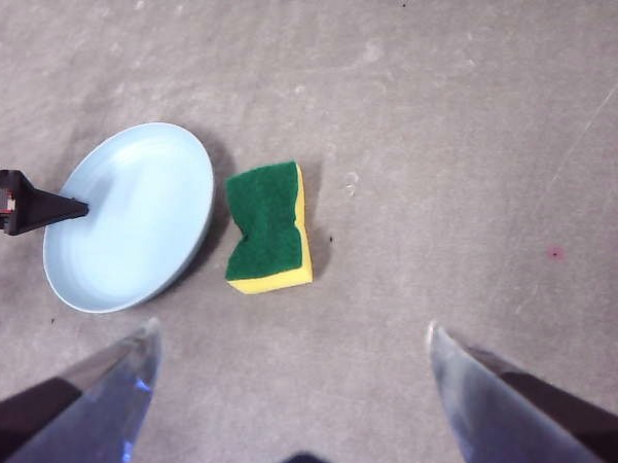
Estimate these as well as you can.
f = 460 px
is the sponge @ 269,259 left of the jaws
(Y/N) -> Y
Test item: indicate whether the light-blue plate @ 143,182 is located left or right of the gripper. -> left
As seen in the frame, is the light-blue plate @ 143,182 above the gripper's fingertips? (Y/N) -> Y
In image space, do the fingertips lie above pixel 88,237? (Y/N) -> N
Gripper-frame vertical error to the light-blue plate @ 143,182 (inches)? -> 1.6 down
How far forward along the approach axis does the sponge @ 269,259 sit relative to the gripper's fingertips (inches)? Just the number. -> 8.3
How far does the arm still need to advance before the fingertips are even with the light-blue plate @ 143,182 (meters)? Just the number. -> 0.358
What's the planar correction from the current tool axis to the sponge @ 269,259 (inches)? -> 0.8 left; 2.6 down
